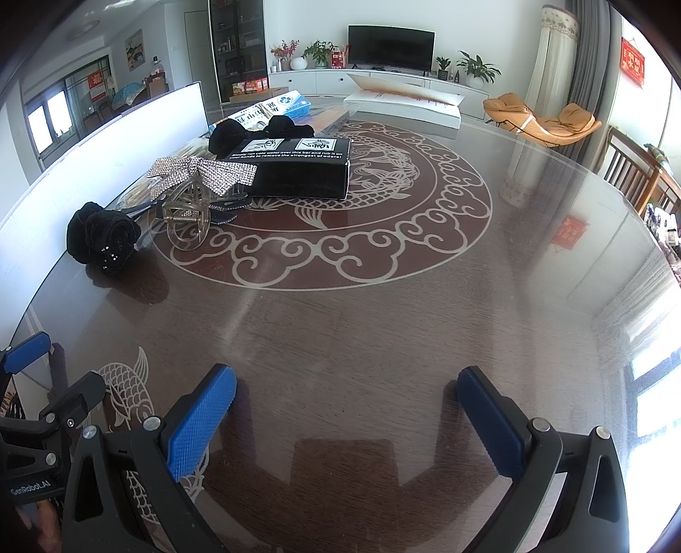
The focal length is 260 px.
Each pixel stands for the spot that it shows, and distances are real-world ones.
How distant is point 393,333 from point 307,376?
0.150ft

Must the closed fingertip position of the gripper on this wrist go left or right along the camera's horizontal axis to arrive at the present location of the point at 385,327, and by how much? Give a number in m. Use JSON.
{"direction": "right", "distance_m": 0.020}

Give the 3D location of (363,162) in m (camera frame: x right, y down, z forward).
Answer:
(0.020, -0.128, 0.237)

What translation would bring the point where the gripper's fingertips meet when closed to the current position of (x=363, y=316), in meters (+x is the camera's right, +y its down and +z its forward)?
(0.009, -0.024, 0.003)

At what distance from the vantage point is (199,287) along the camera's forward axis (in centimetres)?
14.5

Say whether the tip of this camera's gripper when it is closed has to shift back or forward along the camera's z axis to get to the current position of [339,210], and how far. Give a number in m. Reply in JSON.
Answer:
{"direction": "forward", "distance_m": 0.058}

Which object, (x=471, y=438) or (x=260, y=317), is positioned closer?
(x=471, y=438)

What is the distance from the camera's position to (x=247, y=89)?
219.8cm

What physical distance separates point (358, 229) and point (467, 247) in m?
0.077

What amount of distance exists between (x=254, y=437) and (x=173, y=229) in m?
0.177

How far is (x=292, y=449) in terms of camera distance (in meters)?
0.093

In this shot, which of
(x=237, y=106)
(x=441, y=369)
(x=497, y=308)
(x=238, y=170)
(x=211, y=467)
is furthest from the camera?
(x=237, y=106)

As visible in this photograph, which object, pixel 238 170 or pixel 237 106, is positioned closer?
pixel 238 170

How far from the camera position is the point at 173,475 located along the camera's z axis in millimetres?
48

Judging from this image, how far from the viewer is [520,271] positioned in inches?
5.99

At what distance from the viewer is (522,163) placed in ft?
0.915

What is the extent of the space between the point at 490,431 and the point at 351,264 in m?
0.115

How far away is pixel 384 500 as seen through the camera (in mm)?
79

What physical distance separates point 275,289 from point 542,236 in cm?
22.0

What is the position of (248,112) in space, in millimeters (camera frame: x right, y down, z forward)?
(-126, -236, 269)

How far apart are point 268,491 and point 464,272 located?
0.158 metres

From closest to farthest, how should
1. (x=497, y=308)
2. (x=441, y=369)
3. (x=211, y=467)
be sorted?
1. (x=211, y=467)
2. (x=441, y=369)
3. (x=497, y=308)

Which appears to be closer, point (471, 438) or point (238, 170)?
point (471, 438)

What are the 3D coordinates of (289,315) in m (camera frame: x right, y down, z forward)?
(-0.028, 0.012, 0.133)

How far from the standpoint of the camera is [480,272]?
0.151 meters

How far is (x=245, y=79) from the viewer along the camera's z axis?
223.9 centimetres

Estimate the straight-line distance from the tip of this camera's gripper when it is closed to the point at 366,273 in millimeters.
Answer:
53
